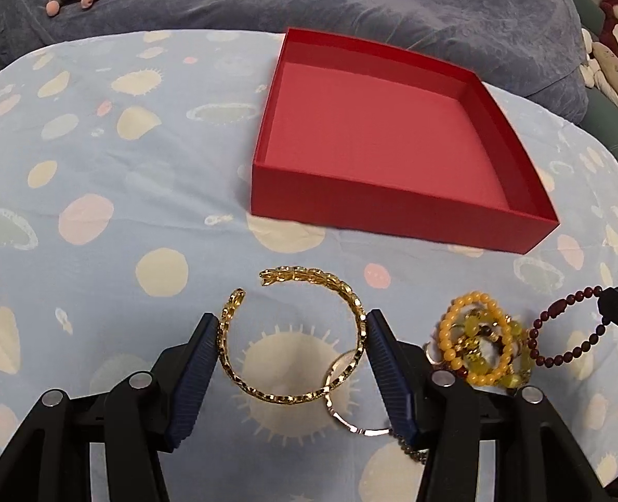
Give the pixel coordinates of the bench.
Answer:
[81,208]

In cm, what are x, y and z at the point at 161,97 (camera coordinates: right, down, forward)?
(-14.7, -15.4, 27.2)

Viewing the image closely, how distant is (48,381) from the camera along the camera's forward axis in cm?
13.2

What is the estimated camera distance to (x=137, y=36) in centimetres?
34.8

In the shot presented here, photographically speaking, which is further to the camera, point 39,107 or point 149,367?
point 39,107

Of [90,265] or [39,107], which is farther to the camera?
[39,107]

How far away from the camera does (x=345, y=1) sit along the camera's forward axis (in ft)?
2.203

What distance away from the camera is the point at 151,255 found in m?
0.188

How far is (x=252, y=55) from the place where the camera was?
0.338 meters

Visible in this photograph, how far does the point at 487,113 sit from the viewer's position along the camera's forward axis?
0.986ft

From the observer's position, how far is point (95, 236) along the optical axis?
18.6cm

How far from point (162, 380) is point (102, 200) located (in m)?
0.186

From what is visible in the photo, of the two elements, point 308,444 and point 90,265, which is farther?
point 90,265

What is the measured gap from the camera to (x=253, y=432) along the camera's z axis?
148 mm

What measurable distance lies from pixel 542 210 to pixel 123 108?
399 millimetres

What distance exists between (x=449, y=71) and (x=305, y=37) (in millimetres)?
182

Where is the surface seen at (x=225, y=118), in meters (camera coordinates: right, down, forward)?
(-0.075, -0.120, 0.266)

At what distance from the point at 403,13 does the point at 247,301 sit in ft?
3.008

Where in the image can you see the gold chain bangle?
(289, 338)
